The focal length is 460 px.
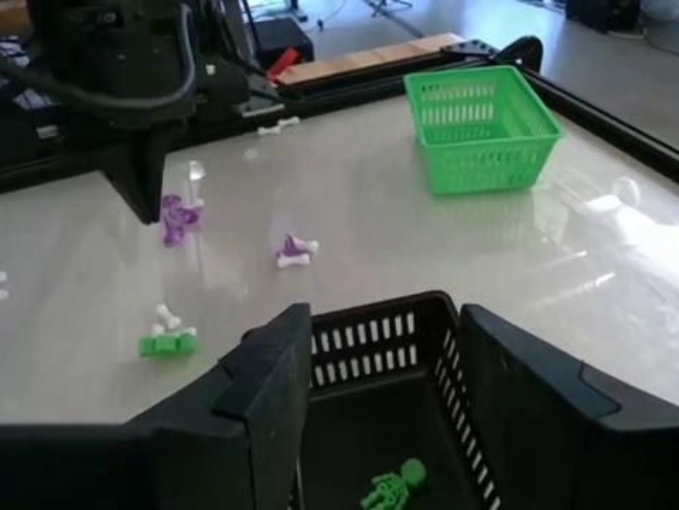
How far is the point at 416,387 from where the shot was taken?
263 mm

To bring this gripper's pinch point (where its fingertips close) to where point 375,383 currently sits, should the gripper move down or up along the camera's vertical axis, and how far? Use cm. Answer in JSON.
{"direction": "down", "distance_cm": 5.7}

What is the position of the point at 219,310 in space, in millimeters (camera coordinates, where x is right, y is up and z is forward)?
(-84, -39, 329)

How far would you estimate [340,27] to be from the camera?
11.369 ft

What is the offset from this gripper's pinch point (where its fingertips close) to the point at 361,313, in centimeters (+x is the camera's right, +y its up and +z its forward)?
(-0.2, -1.4, 13.7)

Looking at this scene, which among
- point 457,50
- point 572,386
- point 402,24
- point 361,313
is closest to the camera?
point 572,386

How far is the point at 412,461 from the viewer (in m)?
0.222

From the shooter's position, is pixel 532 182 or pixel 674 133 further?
pixel 674 133

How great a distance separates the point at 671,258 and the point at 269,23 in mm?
2158

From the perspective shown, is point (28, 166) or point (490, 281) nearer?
point (490, 281)

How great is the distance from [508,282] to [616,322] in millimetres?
70

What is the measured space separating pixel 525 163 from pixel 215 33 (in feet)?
1.010

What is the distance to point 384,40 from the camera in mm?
3137

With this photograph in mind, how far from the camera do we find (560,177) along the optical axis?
0.406 m

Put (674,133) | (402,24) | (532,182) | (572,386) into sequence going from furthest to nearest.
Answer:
(402,24) > (674,133) > (532,182) > (572,386)

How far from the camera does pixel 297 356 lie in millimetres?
84

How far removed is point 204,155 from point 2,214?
203mm

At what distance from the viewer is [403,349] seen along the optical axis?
0.261 m

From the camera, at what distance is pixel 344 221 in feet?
1.279

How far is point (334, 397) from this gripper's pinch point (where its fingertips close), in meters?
0.169

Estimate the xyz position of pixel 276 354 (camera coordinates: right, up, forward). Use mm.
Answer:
(-11, -17, 78)

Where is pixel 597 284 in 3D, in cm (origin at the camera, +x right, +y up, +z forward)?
(17.8, -2.0, 31.0)

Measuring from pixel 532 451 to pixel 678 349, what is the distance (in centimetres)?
25.8

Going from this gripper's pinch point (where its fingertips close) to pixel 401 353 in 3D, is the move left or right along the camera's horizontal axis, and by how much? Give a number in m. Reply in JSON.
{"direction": "right", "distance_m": 0.022}

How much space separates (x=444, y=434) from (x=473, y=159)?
0.221 m

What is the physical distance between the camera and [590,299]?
301mm

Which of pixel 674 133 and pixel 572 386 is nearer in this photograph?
pixel 572 386
